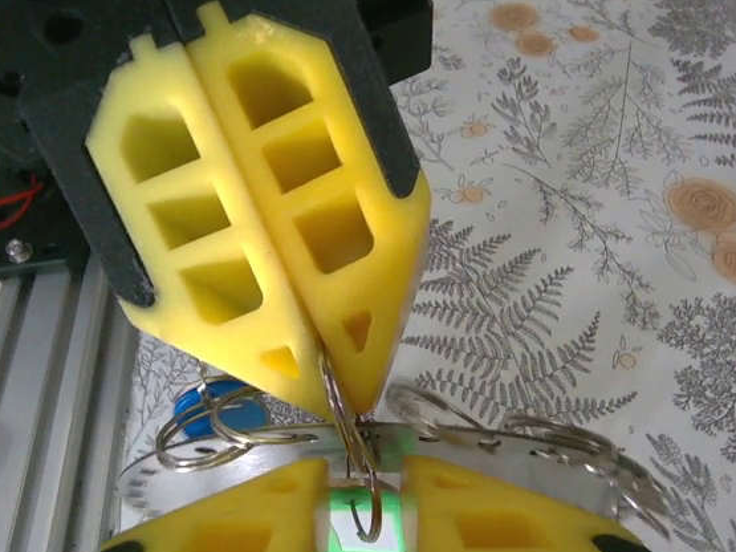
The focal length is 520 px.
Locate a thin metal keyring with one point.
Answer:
(337, 394)

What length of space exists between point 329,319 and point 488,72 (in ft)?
1.138

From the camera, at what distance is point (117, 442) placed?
0.245 m

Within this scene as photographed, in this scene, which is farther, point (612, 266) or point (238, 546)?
point (612, 266)

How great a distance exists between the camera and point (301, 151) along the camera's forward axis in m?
0.081

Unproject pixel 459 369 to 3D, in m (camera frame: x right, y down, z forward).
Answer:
(0.044, 0.045, 0.250)

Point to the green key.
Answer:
(385, 543)

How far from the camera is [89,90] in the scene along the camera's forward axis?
0.250 ft

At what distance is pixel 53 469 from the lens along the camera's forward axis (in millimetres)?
237

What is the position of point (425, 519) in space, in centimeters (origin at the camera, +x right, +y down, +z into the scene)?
(0.8, 3.2, 6.8)

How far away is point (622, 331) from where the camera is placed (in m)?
0.255

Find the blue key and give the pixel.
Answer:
[239, 418]

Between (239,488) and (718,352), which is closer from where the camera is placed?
(239,488)

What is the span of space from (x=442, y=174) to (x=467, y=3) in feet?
0.650

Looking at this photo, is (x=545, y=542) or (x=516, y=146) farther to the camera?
(x=516, y=146)

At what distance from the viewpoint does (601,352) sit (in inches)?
9.84

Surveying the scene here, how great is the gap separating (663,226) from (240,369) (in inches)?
11.11

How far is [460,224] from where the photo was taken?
29.9 centimetres

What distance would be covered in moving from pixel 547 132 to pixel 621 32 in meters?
0.130

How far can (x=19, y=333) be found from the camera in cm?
27.8
